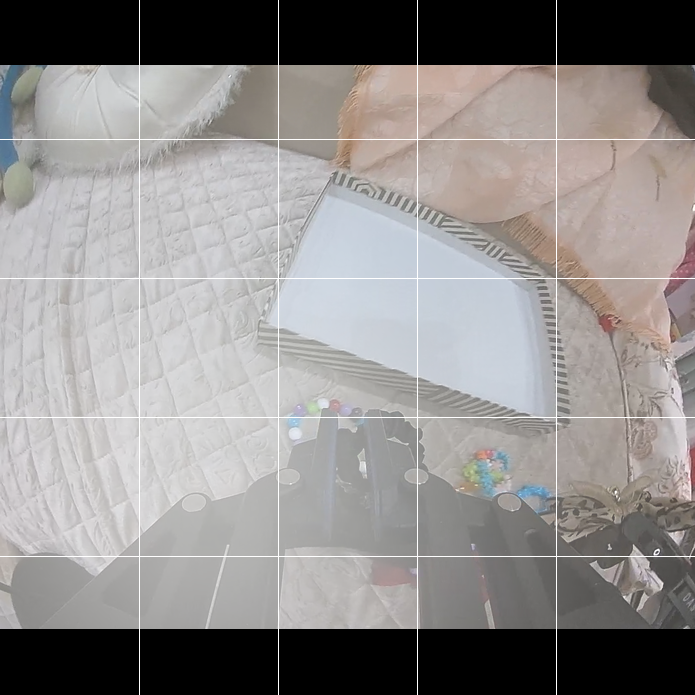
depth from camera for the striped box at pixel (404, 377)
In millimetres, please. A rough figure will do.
approx. 229 mm

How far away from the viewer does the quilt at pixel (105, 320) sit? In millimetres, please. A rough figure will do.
approx. 199 mm

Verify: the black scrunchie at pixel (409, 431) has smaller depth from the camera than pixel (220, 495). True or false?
true

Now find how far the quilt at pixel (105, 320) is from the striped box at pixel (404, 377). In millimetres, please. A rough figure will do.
approx. 256 mm

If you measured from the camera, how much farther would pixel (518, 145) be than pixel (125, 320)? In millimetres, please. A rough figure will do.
approx. 102 mm

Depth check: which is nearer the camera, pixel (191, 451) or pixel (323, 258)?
pixel (191, 451)

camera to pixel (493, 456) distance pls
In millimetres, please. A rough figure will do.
approx. 248 mm

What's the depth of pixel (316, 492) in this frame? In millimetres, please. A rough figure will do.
approx. 77 mm

